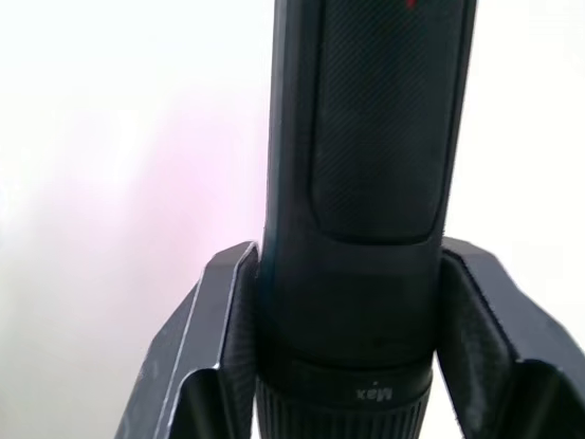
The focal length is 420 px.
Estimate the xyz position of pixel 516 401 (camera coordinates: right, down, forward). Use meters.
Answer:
(0.033, 0.026, 0.059)

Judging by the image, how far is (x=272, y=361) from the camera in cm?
7.8

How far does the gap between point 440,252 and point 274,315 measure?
0.107 feet

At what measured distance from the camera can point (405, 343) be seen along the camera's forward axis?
0.07 meters

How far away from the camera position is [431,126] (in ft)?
0.22

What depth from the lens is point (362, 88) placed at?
6.3cm

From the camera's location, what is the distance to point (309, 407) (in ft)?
0.25

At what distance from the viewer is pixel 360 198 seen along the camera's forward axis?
6.7 centimetres

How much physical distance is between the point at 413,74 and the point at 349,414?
59 millimetres

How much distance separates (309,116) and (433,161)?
0.02 m

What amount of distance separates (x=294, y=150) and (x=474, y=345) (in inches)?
1.68

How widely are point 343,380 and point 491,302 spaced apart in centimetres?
2.9

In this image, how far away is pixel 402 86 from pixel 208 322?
0.153 ft

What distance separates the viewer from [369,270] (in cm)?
7.0

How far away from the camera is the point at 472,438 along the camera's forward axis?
6.6 cm

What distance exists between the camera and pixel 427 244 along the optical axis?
72 mm

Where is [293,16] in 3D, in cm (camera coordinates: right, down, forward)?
(0.0, -3.1, 6.4)

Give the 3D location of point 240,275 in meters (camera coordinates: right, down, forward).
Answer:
(-0.009, 0.010, 0.074)
